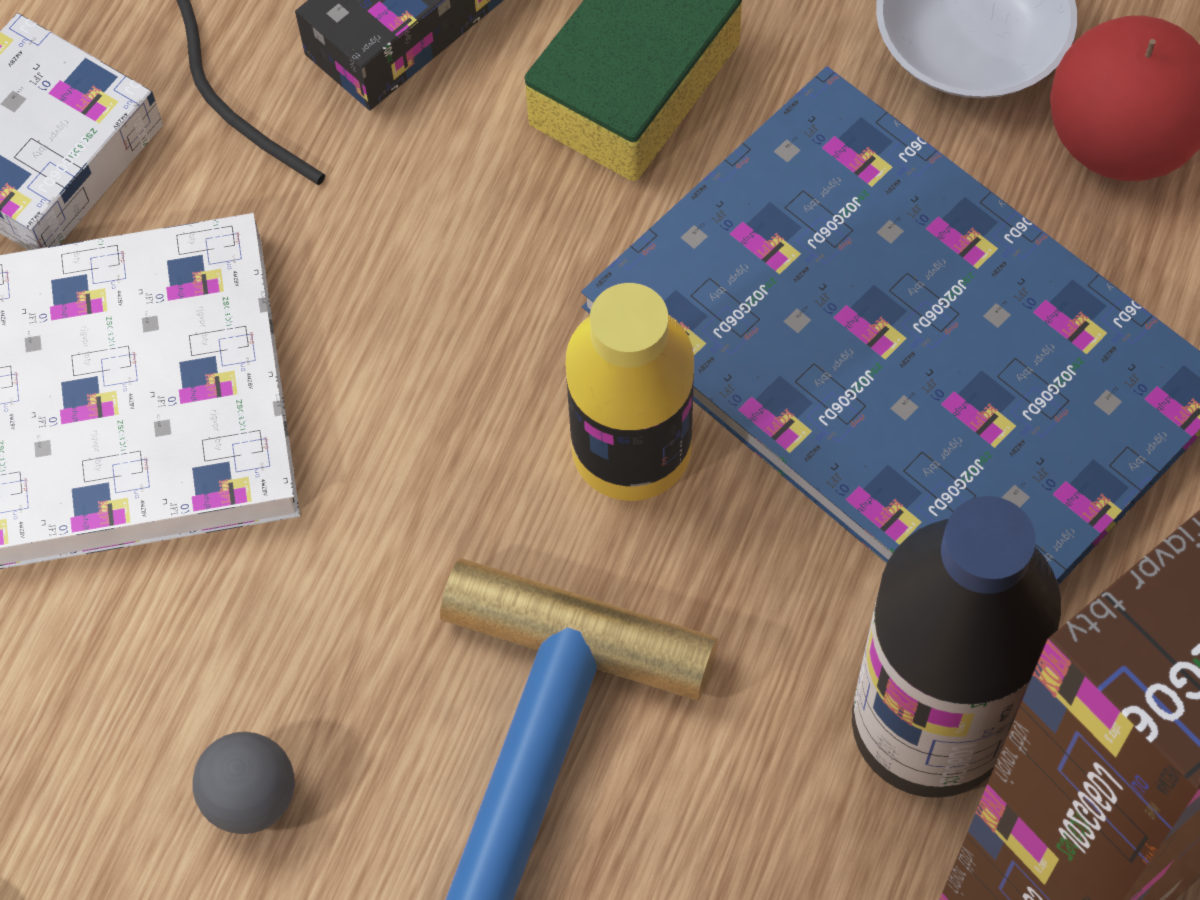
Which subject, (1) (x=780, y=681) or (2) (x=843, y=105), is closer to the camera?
(1) (x=780, y=681)

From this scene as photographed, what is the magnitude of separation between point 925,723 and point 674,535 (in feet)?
0.545

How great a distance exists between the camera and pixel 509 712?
97.9 cm

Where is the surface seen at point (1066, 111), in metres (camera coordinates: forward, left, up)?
(1.045, -0.202, 0.146)

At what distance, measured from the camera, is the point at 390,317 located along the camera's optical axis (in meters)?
1.058

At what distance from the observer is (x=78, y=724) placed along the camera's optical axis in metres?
0.981

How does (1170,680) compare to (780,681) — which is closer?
(1170,680)

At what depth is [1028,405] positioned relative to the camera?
3.337ft

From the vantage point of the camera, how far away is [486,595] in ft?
3.191

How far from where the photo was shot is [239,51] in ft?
3.670

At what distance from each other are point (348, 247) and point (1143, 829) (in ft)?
1.647

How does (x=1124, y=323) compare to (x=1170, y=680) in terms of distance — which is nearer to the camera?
(x=1170, y=680)

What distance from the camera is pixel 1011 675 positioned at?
2.760ft

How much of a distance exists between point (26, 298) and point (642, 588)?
11.59 inches

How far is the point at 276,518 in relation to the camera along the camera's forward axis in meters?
1.017

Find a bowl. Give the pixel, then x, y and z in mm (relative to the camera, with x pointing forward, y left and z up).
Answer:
(978,42), at (1108, -173, 187)

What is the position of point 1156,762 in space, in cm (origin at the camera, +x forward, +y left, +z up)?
(65.9, -15.2, -8.5)

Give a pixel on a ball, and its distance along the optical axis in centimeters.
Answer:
(243, 782), 92.9 centimeters

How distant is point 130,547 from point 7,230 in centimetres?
16.2
